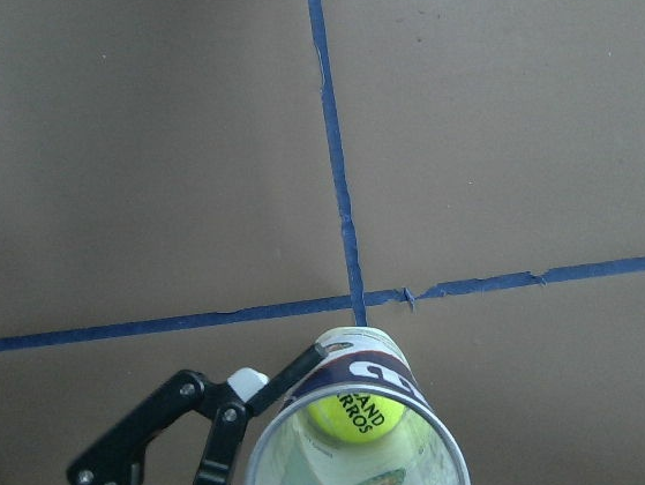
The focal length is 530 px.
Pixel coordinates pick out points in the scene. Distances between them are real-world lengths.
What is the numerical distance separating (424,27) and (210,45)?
163 millimetres

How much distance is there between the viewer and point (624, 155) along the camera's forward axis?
385mm

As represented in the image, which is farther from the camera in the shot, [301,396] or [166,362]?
[166,362]

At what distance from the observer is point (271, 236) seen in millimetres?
402

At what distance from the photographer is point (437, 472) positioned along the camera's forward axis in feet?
0.732

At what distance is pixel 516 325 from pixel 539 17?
0.227 metres

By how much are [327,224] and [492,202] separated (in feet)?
0.400

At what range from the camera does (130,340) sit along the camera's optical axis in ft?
1.329

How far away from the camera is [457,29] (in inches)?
15.67

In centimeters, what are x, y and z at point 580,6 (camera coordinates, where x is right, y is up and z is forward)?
(19.0, 17.4, 39.2)

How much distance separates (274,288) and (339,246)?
0.058m

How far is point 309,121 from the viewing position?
403 millimetres

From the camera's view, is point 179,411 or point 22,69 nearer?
point 179,411

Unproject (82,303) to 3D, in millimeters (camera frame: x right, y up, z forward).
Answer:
(-185, -47, 410)

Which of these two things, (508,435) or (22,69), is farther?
(22,69)

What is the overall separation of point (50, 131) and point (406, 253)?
0.962 ft

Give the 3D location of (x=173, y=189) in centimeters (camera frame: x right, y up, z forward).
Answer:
(-11.4, 4.0, 40.9)

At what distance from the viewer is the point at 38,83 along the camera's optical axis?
0.420 m

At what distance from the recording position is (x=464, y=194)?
15.45 inches

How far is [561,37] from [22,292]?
45.1 centimetres

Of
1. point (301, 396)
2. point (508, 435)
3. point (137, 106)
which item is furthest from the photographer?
point (137, 106)

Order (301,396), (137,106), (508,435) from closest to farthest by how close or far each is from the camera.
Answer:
(301,396), (508,435), (137,106)

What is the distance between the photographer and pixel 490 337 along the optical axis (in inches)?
15.22
